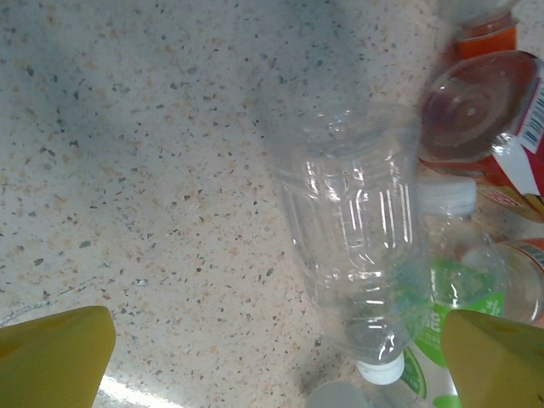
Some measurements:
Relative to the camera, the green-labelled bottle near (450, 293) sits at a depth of 0.182 m.
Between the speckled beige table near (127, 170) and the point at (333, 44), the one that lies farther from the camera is the point at (333, 44).
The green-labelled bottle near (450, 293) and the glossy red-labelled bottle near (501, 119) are 0.096 m apart.
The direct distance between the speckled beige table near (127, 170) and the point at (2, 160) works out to 0.046 m.
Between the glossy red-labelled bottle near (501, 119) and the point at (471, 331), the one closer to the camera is the point at (471, 331).
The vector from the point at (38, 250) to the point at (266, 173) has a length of 0.110 m.
